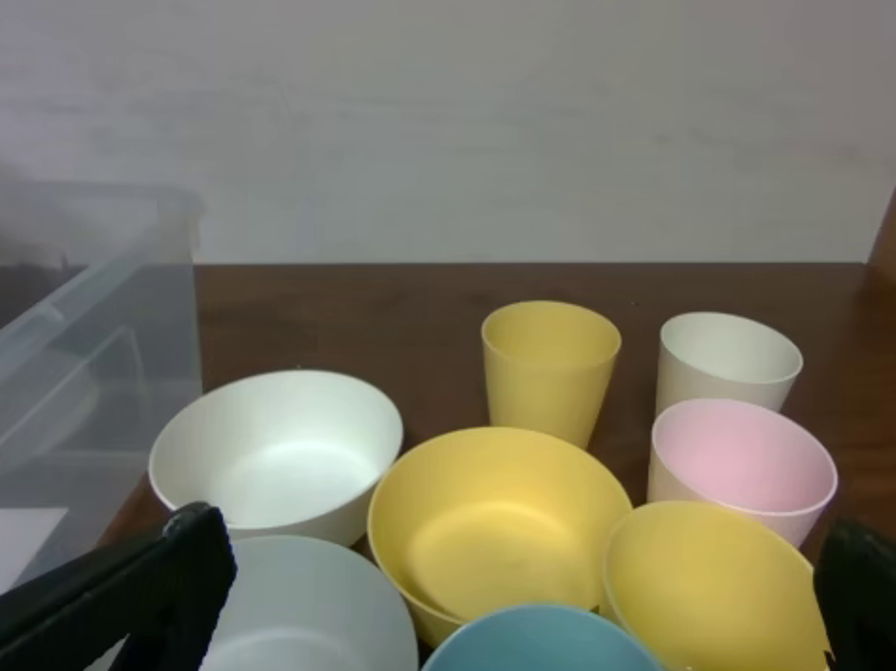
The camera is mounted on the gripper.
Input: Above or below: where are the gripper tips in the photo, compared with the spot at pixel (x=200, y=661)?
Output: Above.
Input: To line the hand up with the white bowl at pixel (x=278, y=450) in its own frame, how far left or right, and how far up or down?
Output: 13.9cm left; 13.7cm down.
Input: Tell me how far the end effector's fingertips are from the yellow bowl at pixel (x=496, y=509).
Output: 24.6cm.
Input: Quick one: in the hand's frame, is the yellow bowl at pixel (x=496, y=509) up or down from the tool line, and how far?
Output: 15.2cm down.
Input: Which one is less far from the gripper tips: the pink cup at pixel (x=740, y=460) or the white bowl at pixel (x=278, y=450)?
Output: The pink cup.
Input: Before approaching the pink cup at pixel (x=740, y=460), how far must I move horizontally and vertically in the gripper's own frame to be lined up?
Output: 11.2cm right; 11.2cm down.
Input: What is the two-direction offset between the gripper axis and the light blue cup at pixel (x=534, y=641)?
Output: 0.6cm right; 9.7cm down.
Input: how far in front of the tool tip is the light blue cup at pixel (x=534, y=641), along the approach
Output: 6.5cm.
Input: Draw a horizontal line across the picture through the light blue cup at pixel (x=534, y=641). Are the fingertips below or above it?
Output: Above.
